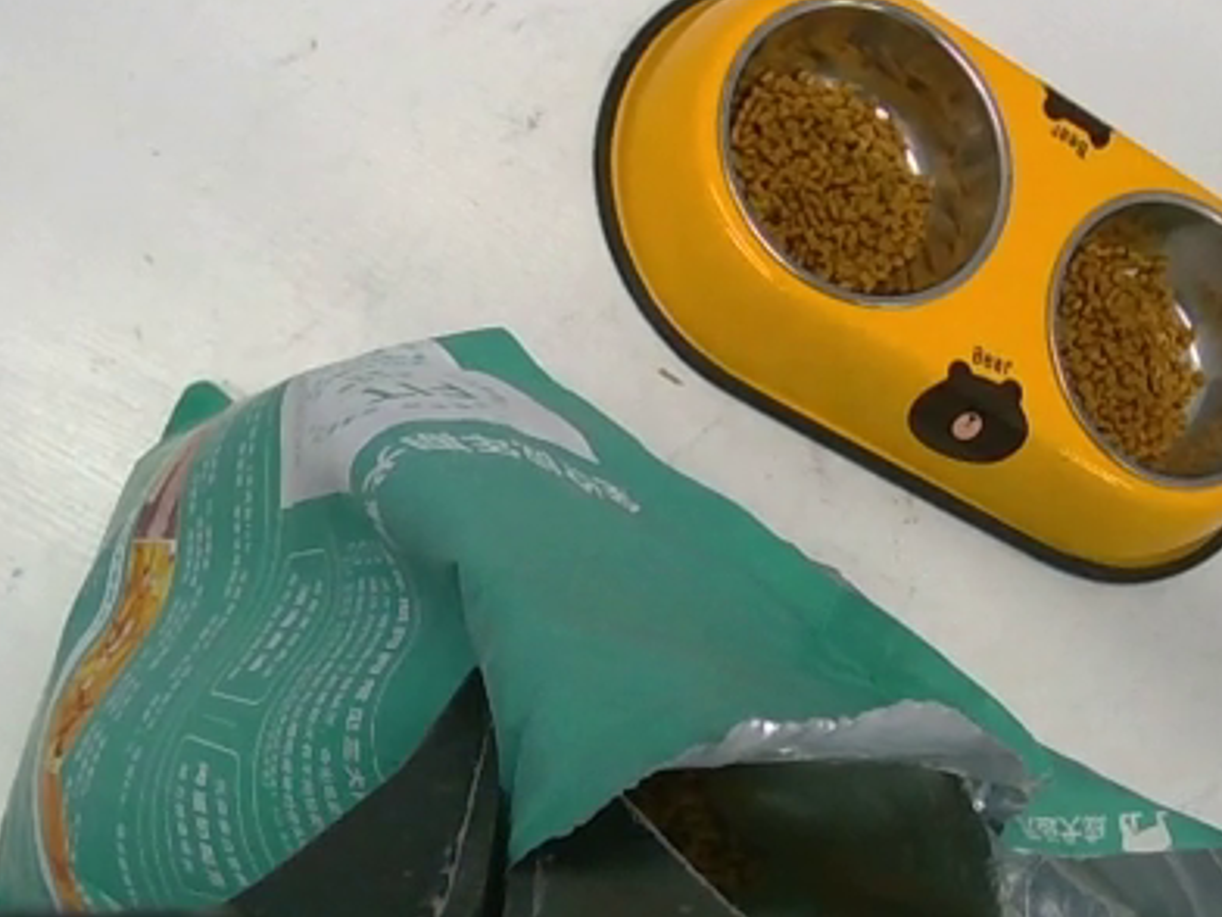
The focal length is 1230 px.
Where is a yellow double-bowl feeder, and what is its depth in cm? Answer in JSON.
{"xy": [930, 378], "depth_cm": 52.3}
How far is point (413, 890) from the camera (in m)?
0.083
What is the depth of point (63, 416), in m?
0.461
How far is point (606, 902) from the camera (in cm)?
8.1
